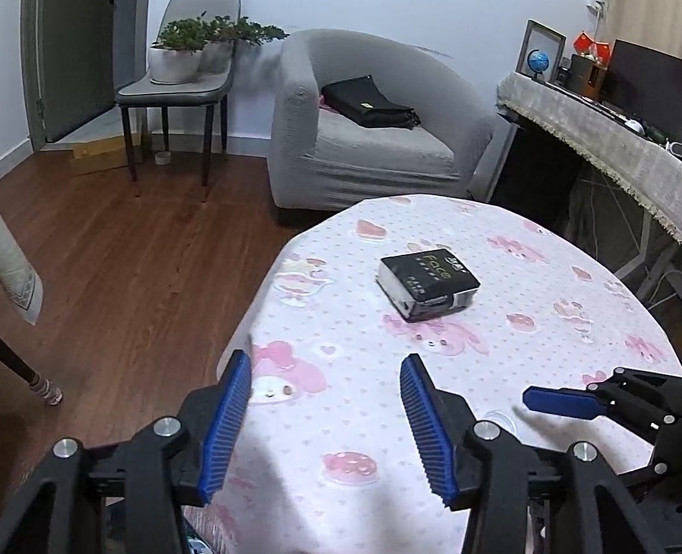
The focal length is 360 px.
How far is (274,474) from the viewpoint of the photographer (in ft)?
0.542

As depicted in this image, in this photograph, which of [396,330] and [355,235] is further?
[355,235]

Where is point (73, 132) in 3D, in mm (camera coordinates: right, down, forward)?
(-1711, -930, 1656)

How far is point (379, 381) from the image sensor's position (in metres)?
0.219

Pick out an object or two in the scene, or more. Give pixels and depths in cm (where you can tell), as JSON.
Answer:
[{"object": "cluttered side counter", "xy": [674, 176]}, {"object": "grey armchair", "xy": [373, 141], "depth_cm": 102.2}]

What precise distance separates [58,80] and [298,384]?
245.0 centimetres

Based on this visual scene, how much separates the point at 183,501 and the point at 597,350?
1.171 ft

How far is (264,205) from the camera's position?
1305 millimetres

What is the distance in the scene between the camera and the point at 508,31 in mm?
1240

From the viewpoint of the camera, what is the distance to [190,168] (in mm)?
1440

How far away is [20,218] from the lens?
0.991m

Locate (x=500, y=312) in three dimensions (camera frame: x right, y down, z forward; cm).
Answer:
(14.3, 3.2, 29.3)

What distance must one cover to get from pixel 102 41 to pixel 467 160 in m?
2.528

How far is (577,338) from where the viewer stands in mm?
283

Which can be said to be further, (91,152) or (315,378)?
(91,152)

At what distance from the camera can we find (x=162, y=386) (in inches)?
27.42

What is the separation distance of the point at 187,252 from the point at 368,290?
90.5 centimetres
